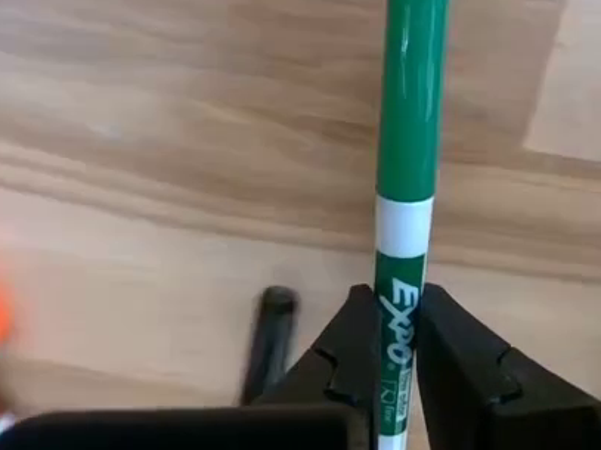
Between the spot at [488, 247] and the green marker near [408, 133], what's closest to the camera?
green marker near [408, 133]
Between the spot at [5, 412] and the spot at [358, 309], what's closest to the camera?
spot at [358, 309]
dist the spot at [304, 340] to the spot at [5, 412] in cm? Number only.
9.4
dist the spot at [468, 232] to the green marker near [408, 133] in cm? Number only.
4.7
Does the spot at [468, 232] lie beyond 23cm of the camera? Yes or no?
No.
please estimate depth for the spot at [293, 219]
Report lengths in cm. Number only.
11.8
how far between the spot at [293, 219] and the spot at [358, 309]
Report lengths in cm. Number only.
3.5
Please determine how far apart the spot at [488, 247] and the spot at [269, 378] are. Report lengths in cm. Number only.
6.8
